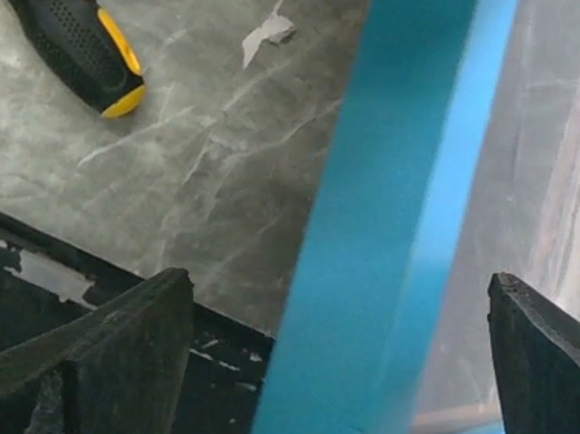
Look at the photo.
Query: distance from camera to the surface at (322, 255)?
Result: 0.120 m
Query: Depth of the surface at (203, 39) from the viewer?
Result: 0.298 m
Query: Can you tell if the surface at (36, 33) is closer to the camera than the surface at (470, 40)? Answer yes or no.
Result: no
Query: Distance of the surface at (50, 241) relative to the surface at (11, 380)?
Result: 0.200 m
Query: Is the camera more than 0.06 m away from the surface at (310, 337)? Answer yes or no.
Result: yes
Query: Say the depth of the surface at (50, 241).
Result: 0.279 m
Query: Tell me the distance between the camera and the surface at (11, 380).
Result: 0.088 m
